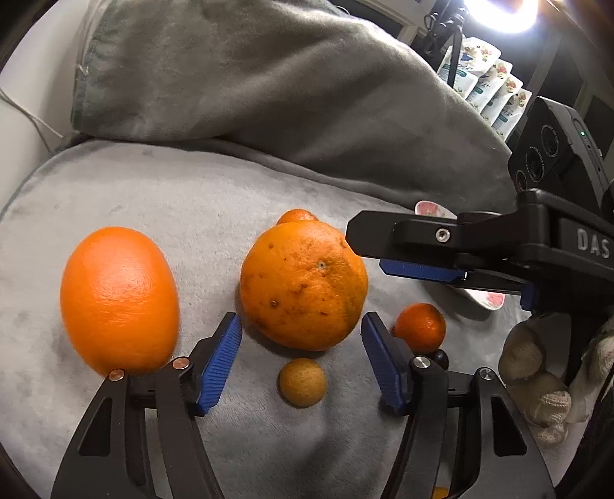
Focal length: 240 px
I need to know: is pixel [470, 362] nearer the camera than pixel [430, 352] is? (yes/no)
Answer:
No
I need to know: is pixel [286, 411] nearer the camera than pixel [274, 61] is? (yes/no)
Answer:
Yes
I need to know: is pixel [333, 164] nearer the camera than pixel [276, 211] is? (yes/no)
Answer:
No
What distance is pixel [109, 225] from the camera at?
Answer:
~131 millimetres
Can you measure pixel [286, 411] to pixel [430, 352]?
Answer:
~112 millimetres
